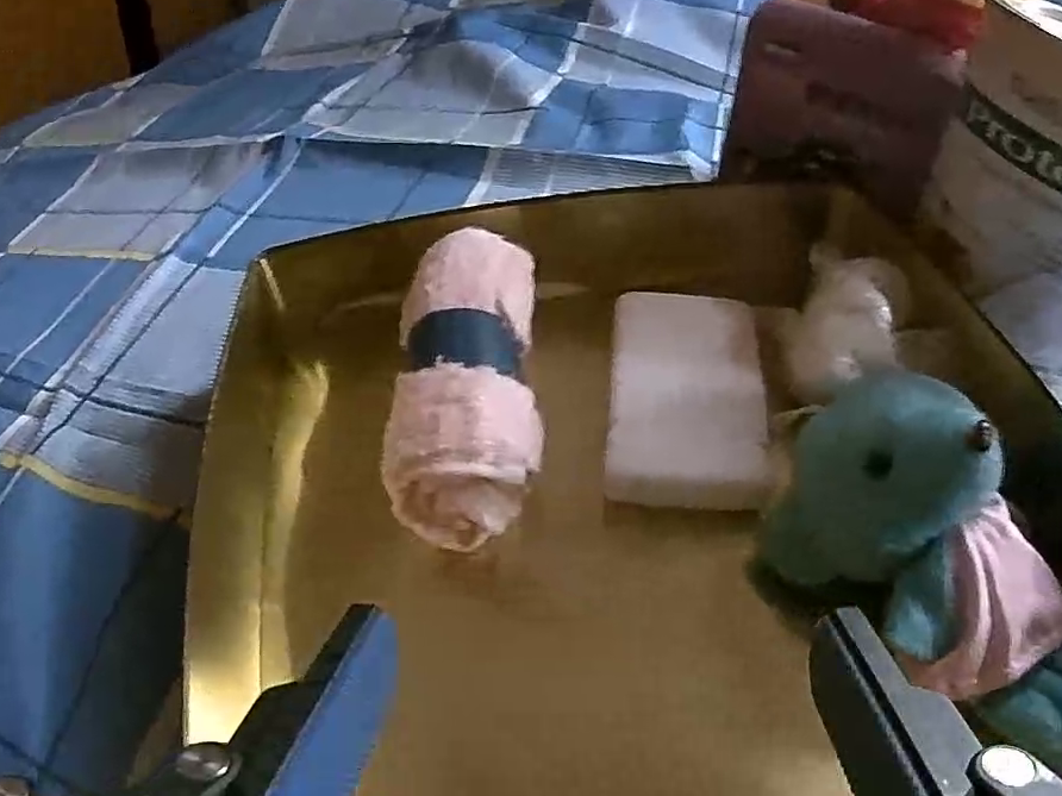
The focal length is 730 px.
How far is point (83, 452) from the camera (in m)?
0.263
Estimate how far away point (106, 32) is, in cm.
81.9
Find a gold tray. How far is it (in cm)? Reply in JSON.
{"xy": [610, 733], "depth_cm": 19.7}
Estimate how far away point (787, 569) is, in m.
0.225
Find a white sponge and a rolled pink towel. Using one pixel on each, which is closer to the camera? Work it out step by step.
White sponge: at (687, 412), depth ≈ 25.6 cm
Rolled pink towel: at (467, 412), depth ≈ 22.7 cm
Compare the depths: 22.7 < 25.6
Answer: rolled pink towel
